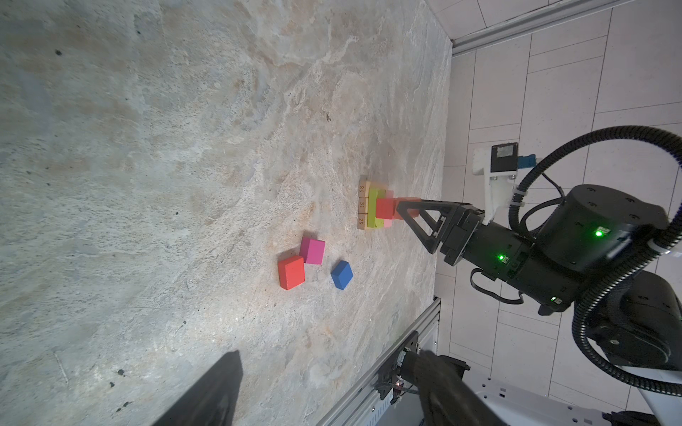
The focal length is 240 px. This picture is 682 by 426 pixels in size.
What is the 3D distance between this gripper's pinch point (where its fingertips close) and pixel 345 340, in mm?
346

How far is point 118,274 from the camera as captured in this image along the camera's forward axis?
0.175 metres

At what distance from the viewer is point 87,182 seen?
0.521 ft

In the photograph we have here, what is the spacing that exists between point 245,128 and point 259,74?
0.182ft

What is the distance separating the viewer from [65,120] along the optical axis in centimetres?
14.9

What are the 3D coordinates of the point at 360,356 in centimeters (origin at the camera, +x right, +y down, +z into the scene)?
(6.1, 23.2, 45.7)

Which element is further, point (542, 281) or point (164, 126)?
point (542, 281)

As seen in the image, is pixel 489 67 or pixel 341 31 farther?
pixel 489 67

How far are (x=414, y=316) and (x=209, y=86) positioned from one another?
0.663 meters

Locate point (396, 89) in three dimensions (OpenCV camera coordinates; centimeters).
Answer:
(12.8, -24.5, 45.2)

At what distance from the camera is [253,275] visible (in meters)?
0.261

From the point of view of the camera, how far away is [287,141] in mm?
277

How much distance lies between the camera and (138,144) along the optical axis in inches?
6.96

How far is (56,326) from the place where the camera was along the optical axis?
0.155 meters

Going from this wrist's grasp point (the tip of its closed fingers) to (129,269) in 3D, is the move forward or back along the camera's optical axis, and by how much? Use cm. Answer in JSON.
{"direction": "forward", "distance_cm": 8.6}

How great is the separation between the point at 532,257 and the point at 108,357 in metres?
0.406

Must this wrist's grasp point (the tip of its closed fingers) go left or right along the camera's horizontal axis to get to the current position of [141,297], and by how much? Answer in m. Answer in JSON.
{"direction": "left", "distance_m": 0.147}

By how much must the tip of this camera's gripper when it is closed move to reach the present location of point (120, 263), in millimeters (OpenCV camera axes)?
(-153, -26, 81)

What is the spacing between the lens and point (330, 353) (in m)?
0.385

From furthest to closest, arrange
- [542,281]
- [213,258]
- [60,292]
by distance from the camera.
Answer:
1. [542,281]
2. [213,258]
3. [60,292]

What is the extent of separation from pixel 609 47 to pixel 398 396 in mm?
879

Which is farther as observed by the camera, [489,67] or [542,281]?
[489,67]

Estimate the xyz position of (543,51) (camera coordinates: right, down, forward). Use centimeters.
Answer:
(53.5, -41.0, 59.4)

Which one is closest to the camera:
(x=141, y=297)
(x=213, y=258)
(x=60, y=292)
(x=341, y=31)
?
(x=60, y=292)

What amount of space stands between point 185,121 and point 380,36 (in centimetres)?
35.8

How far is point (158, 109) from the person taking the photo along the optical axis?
0.184 meters

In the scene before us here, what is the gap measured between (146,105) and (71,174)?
0.066 meters
